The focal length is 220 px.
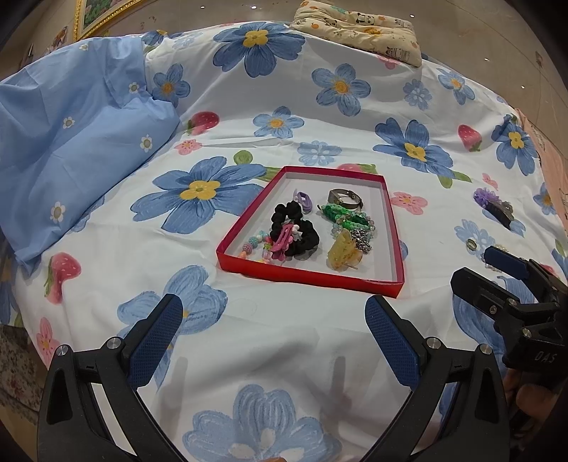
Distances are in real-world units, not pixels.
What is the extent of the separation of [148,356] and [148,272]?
8.03 inches

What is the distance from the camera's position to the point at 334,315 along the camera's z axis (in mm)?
155

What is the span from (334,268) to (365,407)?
0.534 ft

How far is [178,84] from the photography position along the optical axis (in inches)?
22.00

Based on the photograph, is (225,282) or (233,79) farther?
(233,79)

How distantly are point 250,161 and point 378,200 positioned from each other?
304 mm

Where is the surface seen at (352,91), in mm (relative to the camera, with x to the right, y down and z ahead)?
(233, -423, 519)

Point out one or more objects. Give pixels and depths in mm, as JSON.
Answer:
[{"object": "red tray", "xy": [309, 275], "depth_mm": 214}]

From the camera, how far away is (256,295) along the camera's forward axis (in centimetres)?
17.7

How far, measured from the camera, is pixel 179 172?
475mm

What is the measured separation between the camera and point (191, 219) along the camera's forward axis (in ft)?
1.13

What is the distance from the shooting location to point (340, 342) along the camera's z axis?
13.4 cm

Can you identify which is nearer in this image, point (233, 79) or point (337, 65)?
point (337, 65)

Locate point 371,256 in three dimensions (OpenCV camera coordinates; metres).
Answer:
(0.124, 0.029, 0.259)

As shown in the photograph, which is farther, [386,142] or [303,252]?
[386,142]

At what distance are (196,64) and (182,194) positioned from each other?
0.48m

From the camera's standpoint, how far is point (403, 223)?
12.23 inches

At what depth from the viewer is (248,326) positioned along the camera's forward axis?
15.1cm
